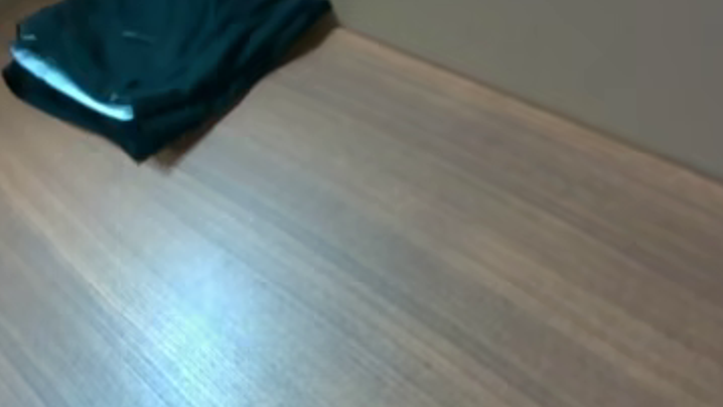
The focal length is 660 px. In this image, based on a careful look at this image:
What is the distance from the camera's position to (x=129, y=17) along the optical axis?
704mm

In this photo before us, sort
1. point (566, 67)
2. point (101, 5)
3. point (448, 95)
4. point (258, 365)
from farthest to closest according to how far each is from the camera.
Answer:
point (101, 5)
point (448, 95)
point (566, 67)
point (258, 365)

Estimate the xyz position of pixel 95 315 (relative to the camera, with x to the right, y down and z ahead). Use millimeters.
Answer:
(-212, 89, 491)

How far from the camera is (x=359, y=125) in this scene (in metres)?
0.609

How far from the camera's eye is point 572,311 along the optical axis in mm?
465

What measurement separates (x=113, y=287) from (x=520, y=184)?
0.336 metres

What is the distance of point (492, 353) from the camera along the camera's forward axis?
448mm

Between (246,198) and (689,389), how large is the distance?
34.6 centimetres

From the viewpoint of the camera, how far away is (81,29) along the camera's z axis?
0.682m

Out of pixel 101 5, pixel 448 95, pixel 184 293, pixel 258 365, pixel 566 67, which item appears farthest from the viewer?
pixel 101 5

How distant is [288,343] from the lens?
1.518 ft

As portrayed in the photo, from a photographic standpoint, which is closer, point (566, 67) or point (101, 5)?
point (566, 67)

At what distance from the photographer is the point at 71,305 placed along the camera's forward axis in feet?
1.636

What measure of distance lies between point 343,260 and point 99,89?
315 mm

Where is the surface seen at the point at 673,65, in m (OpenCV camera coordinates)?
(0.205, -0.091, 0.489)

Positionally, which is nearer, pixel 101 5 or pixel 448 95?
pixel 448 95

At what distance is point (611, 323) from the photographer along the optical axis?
18.00 inches

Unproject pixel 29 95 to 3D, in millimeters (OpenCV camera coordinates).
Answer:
(-369, -122, 685)

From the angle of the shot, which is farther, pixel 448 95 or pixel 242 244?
pixel 448 95

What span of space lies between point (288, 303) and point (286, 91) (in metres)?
0.248

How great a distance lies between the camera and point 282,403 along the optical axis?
432 millimetres

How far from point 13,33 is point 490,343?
27.75 inches

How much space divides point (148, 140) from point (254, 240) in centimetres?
16.3
